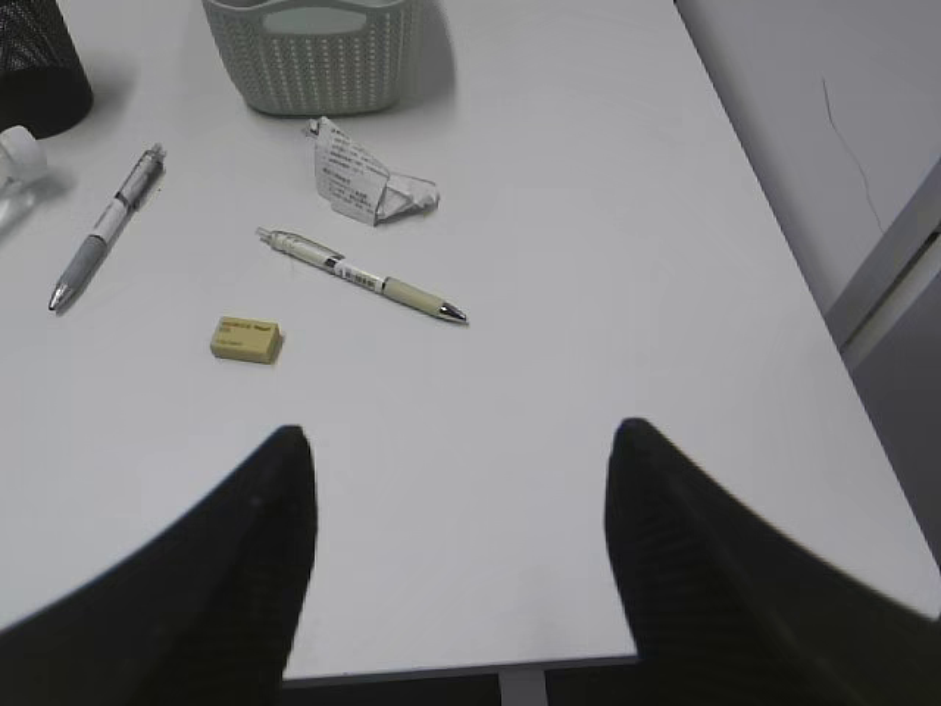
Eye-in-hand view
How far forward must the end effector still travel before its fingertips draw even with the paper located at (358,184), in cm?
35.7 centimetres.
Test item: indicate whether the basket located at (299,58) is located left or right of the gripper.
Left.
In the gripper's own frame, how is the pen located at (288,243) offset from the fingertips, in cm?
10.3 centimetres left / 6.5 centimetres down / 33.0 centimetres forward.
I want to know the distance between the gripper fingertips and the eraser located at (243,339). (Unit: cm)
30.3 centimetres.
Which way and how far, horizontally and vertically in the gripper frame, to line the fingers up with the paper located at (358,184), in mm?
62 millimetres left / 35 millimetres down.
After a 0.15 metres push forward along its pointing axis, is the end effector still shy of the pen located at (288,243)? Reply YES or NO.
YES.
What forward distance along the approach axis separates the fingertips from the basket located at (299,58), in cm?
41.8 centimetres.
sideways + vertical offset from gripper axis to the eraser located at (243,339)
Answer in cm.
11.8 centimetres left / 9.7 centimetres down.
